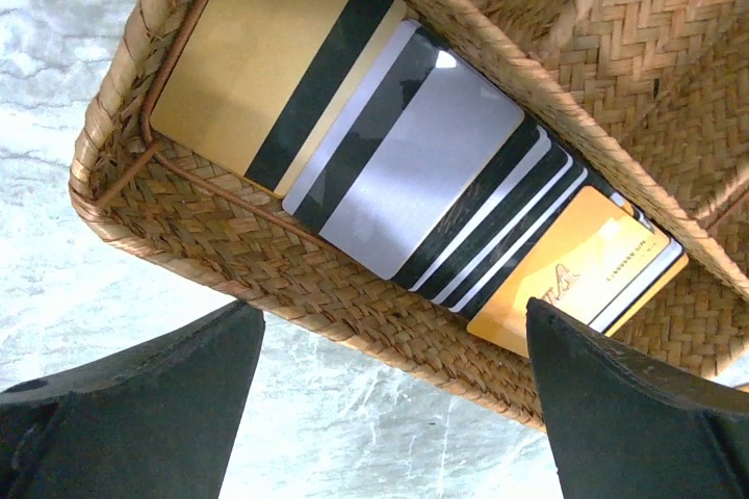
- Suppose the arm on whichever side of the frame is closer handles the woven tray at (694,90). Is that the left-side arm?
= no
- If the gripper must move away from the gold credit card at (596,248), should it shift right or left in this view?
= left
